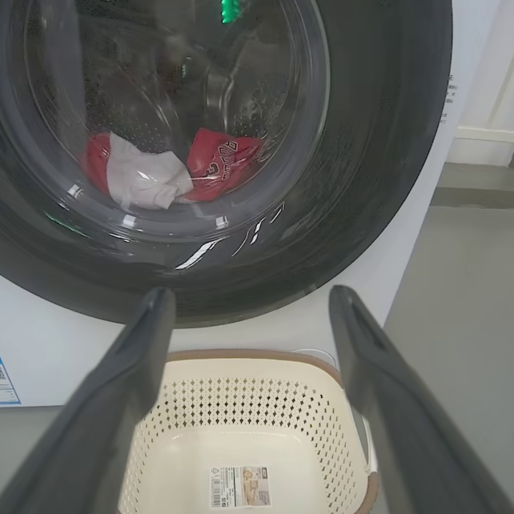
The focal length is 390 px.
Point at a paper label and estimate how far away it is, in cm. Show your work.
Pixel: (238, 483)
Endpoints: (210, 488), (268, 486)
Span in pixels = sqrt((268 - 210)^2 + (488 - 486)^2) = 58 px
Physical span: about 8.1 cm
Depth = focal length * physical span / span in pixels = 390 * 8.1 / 58 = 54.5 cm
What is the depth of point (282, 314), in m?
0.53
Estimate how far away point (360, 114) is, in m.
0.35
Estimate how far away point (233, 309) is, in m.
0.45
